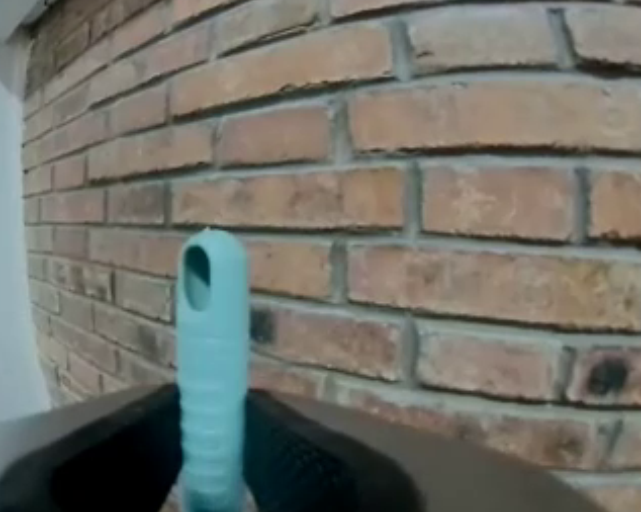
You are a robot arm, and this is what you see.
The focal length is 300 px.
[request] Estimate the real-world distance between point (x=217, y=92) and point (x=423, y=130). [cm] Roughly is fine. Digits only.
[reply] 19
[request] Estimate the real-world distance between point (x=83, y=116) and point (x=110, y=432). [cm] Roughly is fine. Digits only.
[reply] 47
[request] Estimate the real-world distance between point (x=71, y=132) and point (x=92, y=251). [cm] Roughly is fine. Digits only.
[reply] 20
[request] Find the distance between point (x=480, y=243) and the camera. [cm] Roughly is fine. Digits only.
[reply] 22
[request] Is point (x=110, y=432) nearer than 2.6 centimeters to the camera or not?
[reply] No
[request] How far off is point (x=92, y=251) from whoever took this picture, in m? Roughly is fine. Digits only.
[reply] 0.35
